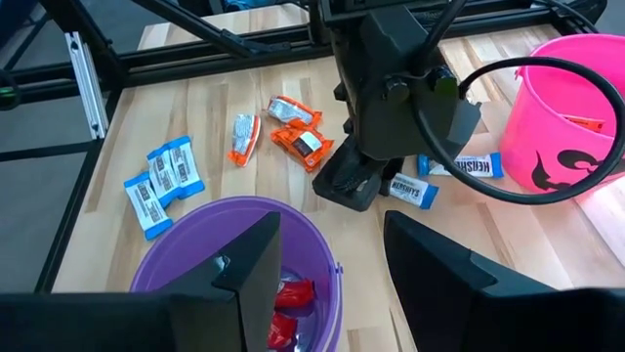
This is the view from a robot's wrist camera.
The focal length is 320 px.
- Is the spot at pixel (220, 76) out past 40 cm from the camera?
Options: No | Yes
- Yes
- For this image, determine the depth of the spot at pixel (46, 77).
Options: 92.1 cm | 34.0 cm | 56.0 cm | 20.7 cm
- 56.0 cm
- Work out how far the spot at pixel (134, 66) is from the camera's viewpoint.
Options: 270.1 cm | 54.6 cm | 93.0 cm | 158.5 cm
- 54.6 cm
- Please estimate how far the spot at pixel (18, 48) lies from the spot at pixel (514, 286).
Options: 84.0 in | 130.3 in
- 130.3 in
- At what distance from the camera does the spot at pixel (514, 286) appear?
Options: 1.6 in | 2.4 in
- 2.4 in
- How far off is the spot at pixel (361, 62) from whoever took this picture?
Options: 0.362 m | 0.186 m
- 0.186 m
